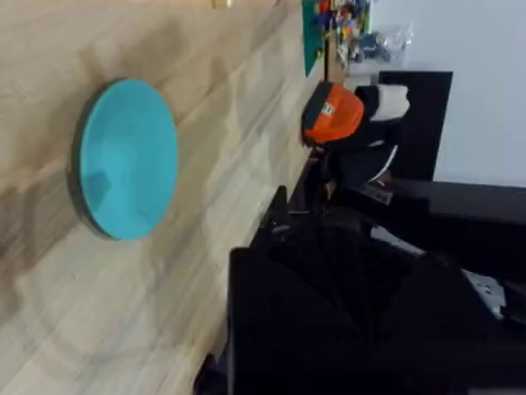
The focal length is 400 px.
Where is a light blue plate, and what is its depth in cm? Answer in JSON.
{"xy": [128, 154], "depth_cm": 28.8}
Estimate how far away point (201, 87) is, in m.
0.388
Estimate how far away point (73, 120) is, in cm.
24.2
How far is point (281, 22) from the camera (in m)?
0.599
